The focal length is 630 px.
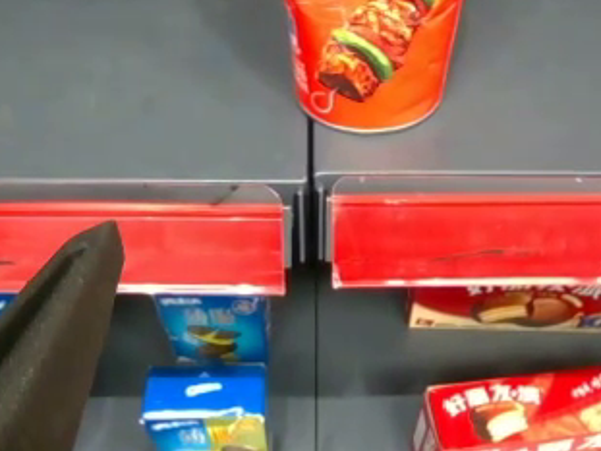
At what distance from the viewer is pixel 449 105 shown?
10.64 inches

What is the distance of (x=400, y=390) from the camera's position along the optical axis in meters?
0.56

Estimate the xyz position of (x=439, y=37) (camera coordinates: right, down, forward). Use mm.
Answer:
(52, -69, 237)

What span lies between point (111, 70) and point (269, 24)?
3.13 inches

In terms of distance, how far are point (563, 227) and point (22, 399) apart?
8.34 inches

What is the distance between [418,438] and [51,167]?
1.221 feet

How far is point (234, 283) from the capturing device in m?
0.26

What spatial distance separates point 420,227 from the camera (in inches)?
9.58

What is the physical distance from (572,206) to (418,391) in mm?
358

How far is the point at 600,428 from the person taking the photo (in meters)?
0.45

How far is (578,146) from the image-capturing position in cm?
25.1

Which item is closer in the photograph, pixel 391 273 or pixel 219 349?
pixel 391 273

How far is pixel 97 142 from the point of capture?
0.27m

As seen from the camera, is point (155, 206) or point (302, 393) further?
point (302, 393)

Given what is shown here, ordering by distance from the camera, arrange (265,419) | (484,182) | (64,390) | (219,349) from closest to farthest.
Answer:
(64,390) → (484,182) → (265,419) → (219,349)

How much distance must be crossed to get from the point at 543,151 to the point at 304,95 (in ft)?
0.33

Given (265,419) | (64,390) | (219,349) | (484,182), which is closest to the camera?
(64,390)

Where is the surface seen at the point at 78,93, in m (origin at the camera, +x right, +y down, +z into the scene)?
(-0.100, -0.059, 0.292)

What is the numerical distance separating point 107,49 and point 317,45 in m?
0.12

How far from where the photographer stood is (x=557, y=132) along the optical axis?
0.26 metres

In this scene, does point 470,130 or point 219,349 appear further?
point 219,349

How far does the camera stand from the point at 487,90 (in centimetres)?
27.5

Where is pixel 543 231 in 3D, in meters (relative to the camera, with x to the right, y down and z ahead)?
(0.095, 0.002, 0.243)
